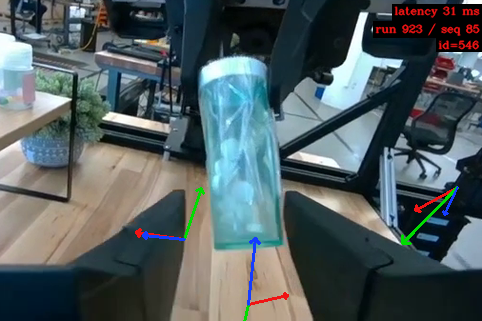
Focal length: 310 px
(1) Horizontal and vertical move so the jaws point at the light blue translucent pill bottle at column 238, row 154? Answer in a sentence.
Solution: To center the light blue translucent pill bottle at column 238, row 154 on the tool axis, the gripper moves 0.1 in left and 0.8 in up.
